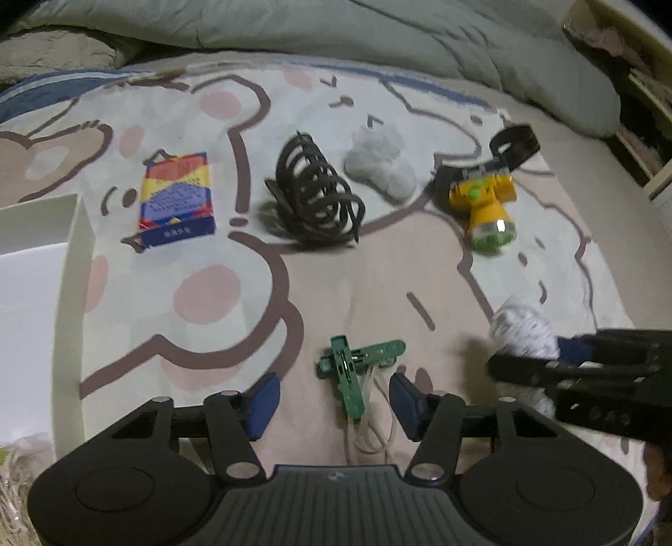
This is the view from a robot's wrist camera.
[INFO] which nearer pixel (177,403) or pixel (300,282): pixel (177,403)
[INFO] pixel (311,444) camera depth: 0.17 m
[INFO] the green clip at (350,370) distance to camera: 0.18 m
